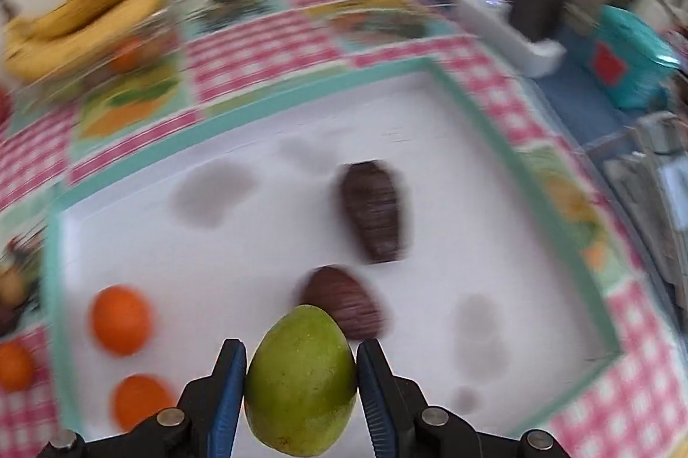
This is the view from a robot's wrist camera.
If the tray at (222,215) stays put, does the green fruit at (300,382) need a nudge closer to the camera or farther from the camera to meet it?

Farther

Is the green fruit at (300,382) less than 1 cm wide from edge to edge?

No

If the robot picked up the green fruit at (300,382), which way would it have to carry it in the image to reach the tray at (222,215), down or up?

Up

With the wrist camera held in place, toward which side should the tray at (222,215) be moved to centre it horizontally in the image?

Right

